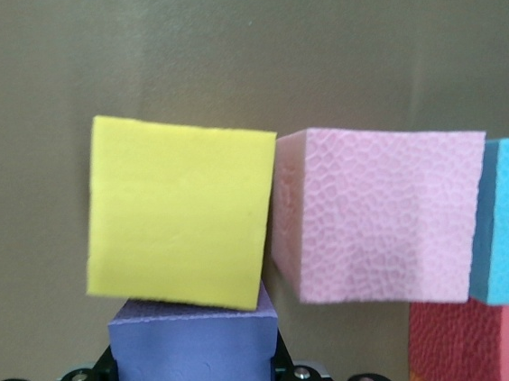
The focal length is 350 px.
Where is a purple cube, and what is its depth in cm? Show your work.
Location: (193, 361)
Endpoints: (118, 370), (274, 355)
Apparent size = √((274 - 118)² + (370 - 355)²) = 157 px
Physical size ≈ 5.6 cm
Distance = focal length · physical size / apparent size = 350 · 5.6 / 157 = 12.5 cm
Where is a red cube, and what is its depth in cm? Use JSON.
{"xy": [459, 356], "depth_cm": 15.0}
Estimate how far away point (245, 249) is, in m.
0.12
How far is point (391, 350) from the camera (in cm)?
19.0
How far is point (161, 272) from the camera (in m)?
0.12
